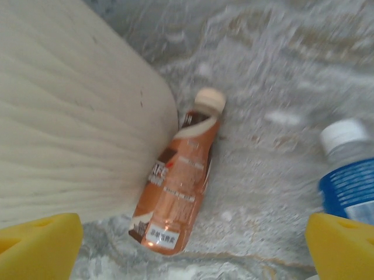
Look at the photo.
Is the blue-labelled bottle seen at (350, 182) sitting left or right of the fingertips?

Right, as far as I can tell.

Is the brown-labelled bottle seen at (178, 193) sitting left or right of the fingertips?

Left, as far as I can tell.

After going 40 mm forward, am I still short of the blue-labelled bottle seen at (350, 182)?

Yep

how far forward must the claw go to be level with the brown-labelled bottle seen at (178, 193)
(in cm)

Estimated 9.8 cm.

